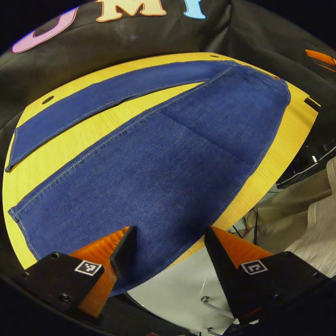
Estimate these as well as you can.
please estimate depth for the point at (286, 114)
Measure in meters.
About 0.257 m from the camera.
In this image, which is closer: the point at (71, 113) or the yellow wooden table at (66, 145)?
That would be the yellow wooden table at (66, 145).
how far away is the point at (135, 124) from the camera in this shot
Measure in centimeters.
The point at (135, 124) sits about 21.7 cm away.
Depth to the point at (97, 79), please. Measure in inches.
Approximately 16.0 in.
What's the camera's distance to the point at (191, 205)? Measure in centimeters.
Somewhere near 15.1 cm.
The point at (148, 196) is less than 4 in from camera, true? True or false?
false
